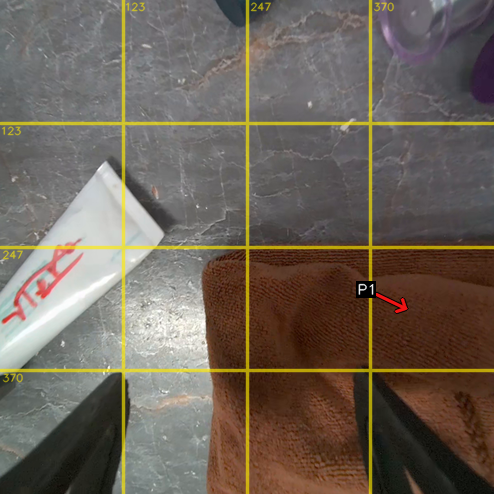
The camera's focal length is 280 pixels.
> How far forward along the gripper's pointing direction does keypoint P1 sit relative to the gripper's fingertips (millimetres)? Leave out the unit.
21
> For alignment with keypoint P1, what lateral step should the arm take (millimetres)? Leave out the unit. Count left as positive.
-62
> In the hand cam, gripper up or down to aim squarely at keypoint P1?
up
